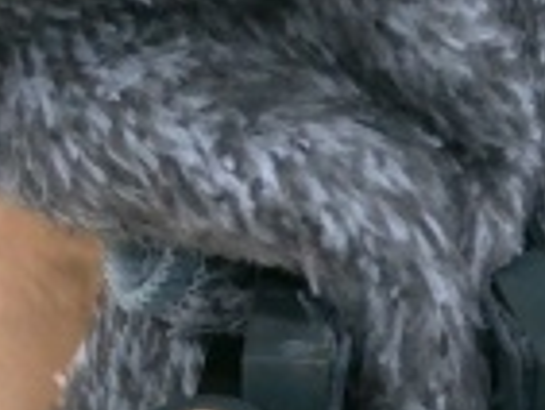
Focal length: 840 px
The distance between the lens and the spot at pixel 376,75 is 8.8 cm.
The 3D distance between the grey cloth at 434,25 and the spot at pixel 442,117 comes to 1.0 cm.
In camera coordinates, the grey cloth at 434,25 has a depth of 8.6 cm.
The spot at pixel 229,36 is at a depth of 8.9 cm.
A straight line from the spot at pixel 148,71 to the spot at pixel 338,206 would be 2.4 cm long.
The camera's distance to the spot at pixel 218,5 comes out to 8.6 cm.
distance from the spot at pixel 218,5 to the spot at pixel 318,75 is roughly 1.2 cm
